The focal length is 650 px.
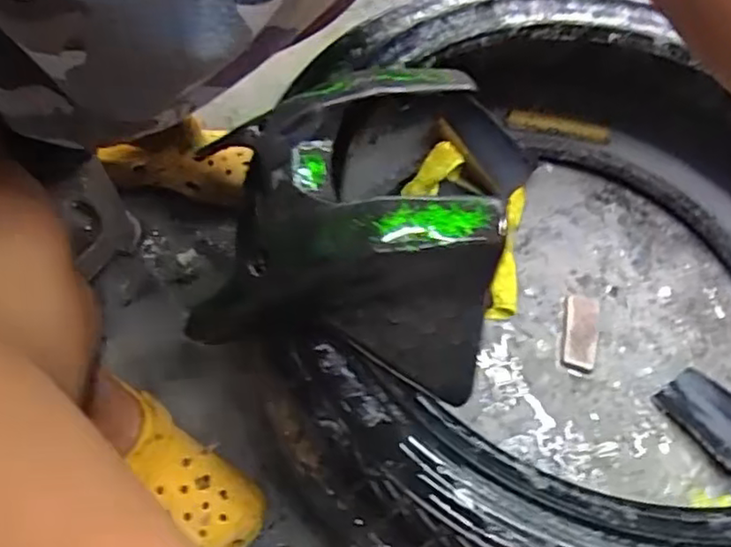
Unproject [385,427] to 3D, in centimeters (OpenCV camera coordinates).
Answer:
(1.4, 10.8, 45.8)

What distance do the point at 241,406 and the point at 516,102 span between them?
1.826 ft

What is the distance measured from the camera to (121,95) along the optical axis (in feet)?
0.86

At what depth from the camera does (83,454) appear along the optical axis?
0.23 metres

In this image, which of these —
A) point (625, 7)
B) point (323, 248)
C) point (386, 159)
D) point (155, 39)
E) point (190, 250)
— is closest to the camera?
point (155, 39)

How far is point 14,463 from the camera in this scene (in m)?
0.20

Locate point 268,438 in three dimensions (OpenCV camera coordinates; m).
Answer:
(-0.094, 0.160, 0.636)

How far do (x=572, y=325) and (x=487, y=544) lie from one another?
41.3cm

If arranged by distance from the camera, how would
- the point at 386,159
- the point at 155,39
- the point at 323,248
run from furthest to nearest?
the point at 386,159
the point at 323,248
the point at 155,39

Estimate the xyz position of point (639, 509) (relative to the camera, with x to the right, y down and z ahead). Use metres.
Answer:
(0.189, 0.163, 0.451)

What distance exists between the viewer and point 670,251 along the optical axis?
86.0 centimetres

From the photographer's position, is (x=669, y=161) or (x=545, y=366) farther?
(x=669, y=161)

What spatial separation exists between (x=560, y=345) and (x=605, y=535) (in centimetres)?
35.9

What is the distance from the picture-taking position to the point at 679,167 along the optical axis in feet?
2.86

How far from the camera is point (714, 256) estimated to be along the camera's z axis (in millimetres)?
843

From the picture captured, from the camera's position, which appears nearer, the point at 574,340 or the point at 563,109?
the point at 574,340

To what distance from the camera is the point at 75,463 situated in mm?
221

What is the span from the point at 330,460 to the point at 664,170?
2.116 feet

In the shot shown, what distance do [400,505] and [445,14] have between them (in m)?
0.50

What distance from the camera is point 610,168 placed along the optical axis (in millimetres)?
891

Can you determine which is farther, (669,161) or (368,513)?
(669,161)

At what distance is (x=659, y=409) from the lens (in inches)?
29.00

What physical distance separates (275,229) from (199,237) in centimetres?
36.6
